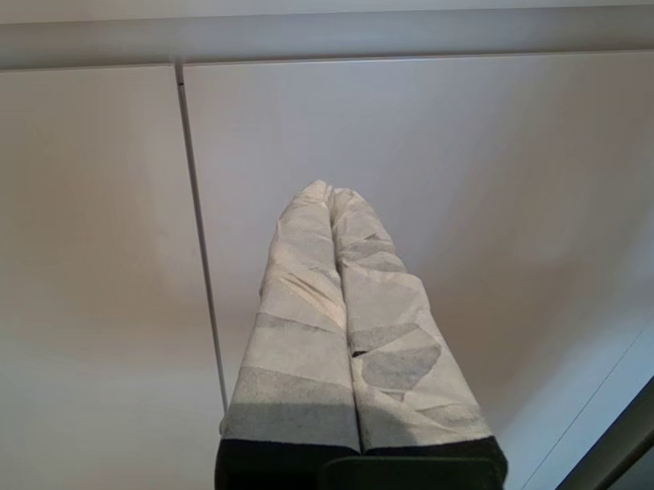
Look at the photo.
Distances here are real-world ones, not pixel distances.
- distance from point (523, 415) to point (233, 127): 58.2 cm
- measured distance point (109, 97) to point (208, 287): 18.4 cm
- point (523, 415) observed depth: 72.5 cm
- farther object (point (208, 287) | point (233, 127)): Point (208, 287)
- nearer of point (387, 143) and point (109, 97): Point (109, 97)
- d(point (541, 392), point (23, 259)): 60.5 cm
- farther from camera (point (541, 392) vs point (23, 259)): Point (541, 392)
